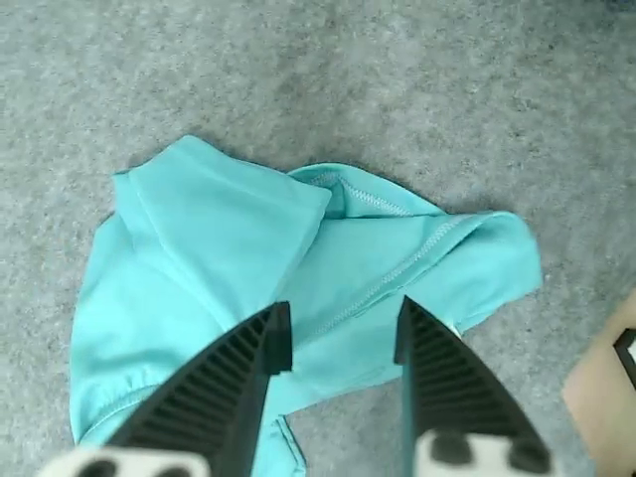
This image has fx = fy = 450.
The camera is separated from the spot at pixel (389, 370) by 26.3 centimeters.
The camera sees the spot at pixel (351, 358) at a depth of 26.2 centimeters.
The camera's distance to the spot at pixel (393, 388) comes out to 27.2 centimeters.
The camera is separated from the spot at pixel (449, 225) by 24.5 centimeters.
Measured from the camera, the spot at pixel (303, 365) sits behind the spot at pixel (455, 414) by 17.3 centimeters.
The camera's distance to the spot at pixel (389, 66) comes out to 24.3 centimeters.
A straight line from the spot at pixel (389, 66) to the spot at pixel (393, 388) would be 18.5 centimeters long.
